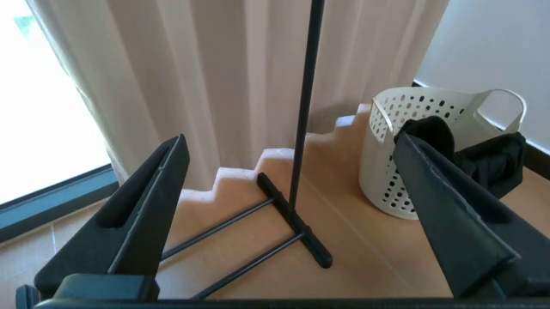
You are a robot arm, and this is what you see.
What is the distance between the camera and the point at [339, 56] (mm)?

Looks like 990 mm.

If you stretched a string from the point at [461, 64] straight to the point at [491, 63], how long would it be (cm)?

Approximately 11.8 cm.

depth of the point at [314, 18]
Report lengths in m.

The depth is 0.499 m.

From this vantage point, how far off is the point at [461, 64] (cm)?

Maybe 124.1 cm.

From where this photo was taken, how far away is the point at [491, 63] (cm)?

About 114.4 cm from the camera.

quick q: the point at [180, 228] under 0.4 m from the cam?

no

